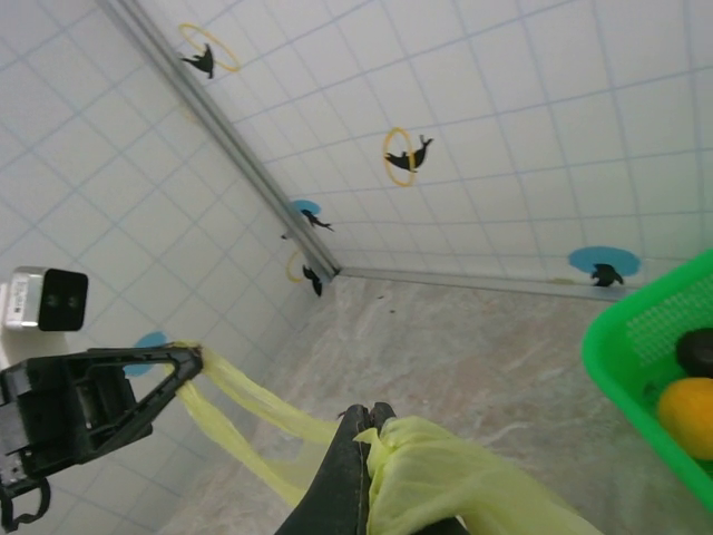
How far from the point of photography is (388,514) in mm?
55

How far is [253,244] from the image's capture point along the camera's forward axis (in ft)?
2.865

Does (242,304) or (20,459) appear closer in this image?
(20,459)

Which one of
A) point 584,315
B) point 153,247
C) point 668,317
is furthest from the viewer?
point 153,247

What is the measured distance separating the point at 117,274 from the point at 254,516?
1.405 feet

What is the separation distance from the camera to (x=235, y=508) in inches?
25.79

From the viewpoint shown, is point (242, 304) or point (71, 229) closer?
point (71, 229)

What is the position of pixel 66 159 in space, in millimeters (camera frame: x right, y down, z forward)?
(-436, -160, 638)

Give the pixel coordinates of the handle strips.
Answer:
(251, 404)

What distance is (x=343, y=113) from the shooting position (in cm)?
63.0

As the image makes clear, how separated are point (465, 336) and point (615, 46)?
413mm

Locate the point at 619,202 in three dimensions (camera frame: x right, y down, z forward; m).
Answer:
(0.305, -0.078, 0.509)

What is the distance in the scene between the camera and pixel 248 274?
2.857 ft

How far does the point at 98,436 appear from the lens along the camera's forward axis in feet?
0.868

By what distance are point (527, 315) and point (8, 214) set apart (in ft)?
2.431

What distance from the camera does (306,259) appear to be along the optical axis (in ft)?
3.191

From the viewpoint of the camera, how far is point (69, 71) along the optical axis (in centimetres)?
63.3

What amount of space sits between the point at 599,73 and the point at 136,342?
2.450 ft
